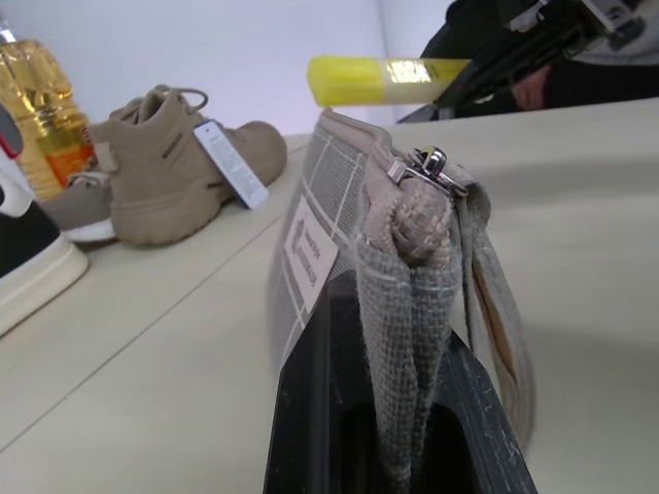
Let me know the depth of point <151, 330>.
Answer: 0.285 m
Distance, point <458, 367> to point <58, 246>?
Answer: 0.412 m
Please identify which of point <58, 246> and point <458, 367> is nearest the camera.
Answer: Point <458, 367>
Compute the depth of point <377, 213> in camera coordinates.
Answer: 0.065 m
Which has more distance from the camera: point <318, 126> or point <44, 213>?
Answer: Point <44, 213>
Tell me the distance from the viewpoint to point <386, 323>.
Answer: 0.057 m
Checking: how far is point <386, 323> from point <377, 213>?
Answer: 0.018 m
